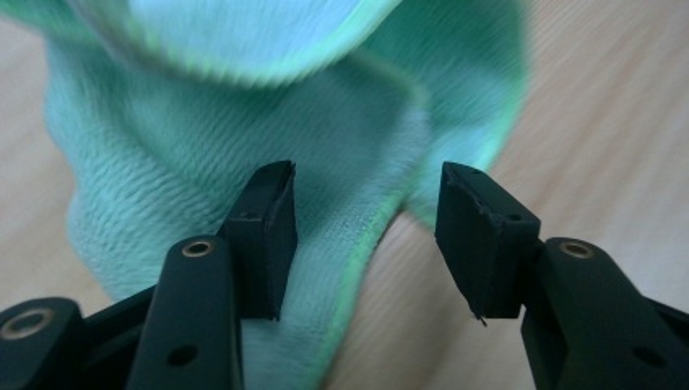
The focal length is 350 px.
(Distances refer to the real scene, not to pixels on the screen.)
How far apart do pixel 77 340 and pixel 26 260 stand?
0.108 metres

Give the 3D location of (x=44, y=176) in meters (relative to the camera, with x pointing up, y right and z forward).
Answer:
(0.008, -0.124, 0.145)

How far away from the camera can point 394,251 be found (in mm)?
127

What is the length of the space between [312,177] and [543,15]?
5.71 inches

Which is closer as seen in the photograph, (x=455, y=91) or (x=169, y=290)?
(x=169, y=290)

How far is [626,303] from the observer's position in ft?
0.195

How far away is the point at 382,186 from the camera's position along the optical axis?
131 millimetres

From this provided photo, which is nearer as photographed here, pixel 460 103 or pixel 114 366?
pixel 114 366

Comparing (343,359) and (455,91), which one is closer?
(343,359)

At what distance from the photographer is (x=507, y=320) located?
0.414 feet

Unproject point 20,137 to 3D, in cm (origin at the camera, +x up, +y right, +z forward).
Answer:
(2.5, -14.0, 15.1)

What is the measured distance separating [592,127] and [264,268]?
0.152 m

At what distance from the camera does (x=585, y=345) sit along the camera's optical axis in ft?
0.174

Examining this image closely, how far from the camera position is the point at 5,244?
0.136 m

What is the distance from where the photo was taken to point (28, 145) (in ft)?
0.491

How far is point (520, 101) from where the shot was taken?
0.486 feet

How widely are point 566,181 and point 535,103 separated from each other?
0.038 m
